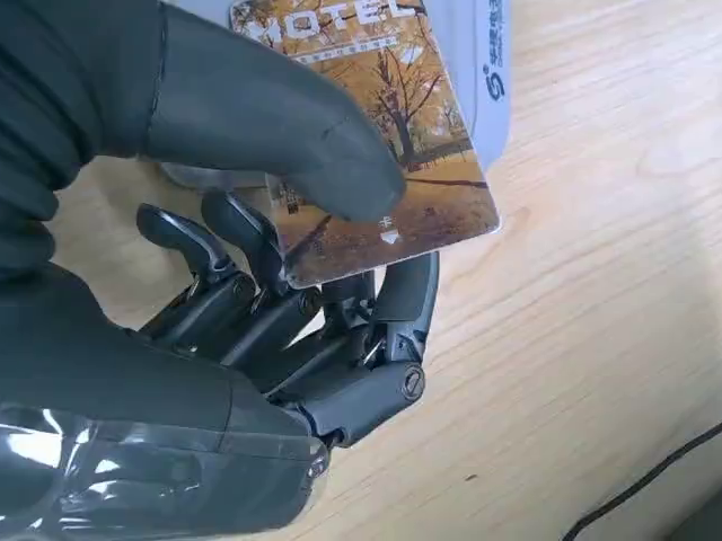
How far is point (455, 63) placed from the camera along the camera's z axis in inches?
7.88

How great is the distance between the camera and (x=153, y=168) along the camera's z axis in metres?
0.18

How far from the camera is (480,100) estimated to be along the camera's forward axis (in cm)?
21.0

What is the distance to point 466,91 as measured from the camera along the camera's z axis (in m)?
0.21
